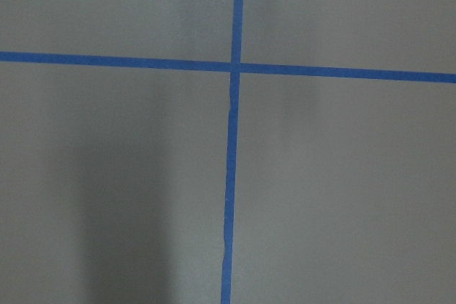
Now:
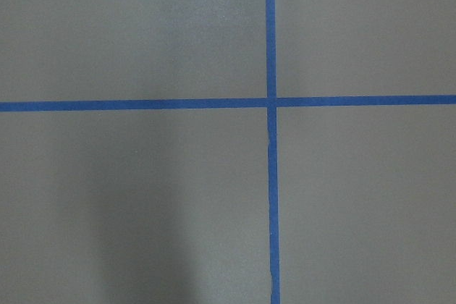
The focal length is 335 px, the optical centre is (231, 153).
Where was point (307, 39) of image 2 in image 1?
[276, 6]
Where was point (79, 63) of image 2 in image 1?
[43, 14]
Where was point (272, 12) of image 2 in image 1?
out of view
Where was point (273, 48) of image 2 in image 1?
[241, 12]
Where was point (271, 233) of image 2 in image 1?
[226, 198]
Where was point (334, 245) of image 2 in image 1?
[289, 214]
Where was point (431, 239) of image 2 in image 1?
[386, 215]
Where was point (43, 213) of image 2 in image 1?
out of view
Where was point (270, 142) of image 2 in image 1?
[231, 107]
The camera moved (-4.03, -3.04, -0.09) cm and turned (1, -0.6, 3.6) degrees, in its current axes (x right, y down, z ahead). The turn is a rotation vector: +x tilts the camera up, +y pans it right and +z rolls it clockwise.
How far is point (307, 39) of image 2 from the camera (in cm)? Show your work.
In image 1: (276, 6)
Lens distortion: small
With the camera's turn undone = (276, 6) rotated by (-1, 0.6, -3.6) degrees = (270, 10)
Parallax in x = 270 - 307 = -37 px
Pixels from centre = 270 - 231 = 39 px
Depth = (focal length * move right - pixels from centre * move ahead) / parallax = (335 * (-4.03) - 39 * (-0.09)) / (-37) = (-1350.05 - (-3.51)) / (-37) = -1346.54 / (-37) = 36.4 cm
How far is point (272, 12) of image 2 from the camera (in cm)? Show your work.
In image 1: out of view, so can't triangulate
Estimated depth ~ 35.5 cm
